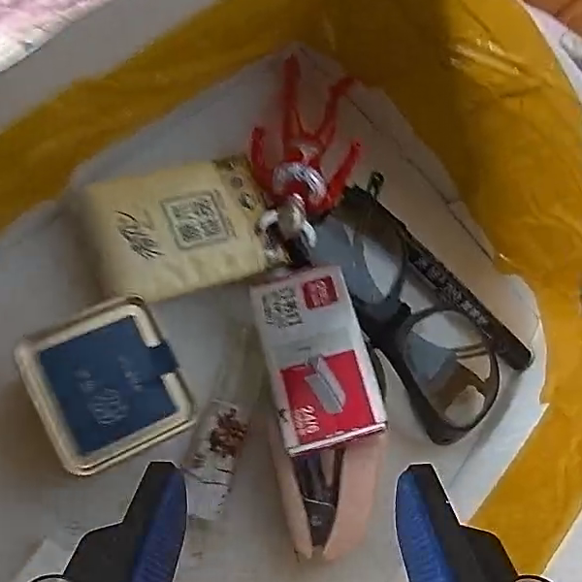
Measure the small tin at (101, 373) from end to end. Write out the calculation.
True span ≈ 4.6 cm
Endpoints: (75, 318), (138, 452)
Apparent span = sqrt((138 - 75)^2 + (452 - 318)^2) = 148 px
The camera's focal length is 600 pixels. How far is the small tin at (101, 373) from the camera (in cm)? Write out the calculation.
Depth = focal length * true span / apparent span = 600 * 4.6 / 148 = 18.6 cm
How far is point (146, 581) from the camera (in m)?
0.08
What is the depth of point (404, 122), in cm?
30.8
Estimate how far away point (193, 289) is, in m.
0.23
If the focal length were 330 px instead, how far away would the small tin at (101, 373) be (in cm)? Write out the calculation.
Depth = focal length * true span / apparent span = 330 * 4.6 / 148 = 10.3 cm
